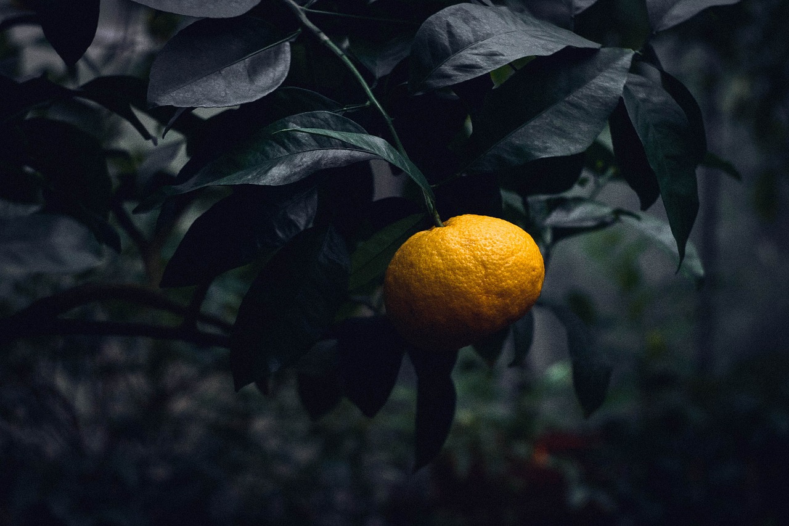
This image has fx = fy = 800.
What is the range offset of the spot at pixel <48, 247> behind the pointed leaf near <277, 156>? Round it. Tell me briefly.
By about 4 inches.

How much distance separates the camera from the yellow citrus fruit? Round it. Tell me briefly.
The depth is 15 inches.

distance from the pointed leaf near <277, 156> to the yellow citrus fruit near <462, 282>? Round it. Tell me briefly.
About 4 inches, straight-line.

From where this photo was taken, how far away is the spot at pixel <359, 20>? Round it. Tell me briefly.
That's 16 inches.

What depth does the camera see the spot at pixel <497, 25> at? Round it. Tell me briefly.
Depth: 15 inches.

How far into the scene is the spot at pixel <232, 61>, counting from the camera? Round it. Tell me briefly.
I'd estimate 15 inches.

